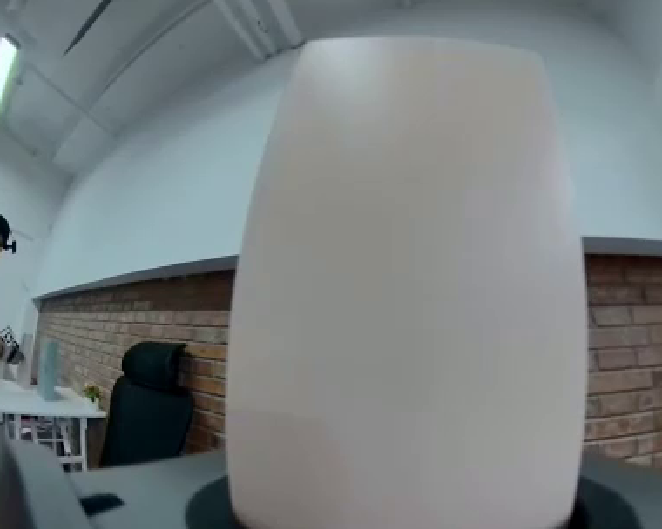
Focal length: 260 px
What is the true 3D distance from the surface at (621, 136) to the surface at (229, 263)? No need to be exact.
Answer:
1284 mm
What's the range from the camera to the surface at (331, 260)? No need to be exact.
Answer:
66 mm
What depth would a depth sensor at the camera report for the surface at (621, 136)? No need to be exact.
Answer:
443 mm
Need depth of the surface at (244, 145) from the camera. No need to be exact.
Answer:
1060 mm
